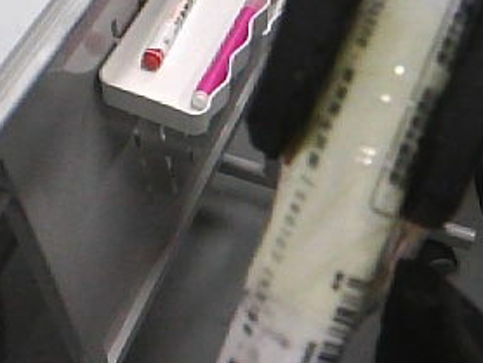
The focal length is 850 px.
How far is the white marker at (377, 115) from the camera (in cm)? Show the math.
Real size ≈ 1.2 cm
Edge pixels: (322, 95), (420, 132)
Size in pixels = sqrt((420 - 322)^2 + (132 - 95)^2) = 105 px
Depth = focal length * real size / size in pixels = 850 * 1.2 / 105 = 9.7 cm
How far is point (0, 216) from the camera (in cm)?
50.9
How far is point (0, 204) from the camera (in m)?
0.50
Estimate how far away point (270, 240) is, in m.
0.10
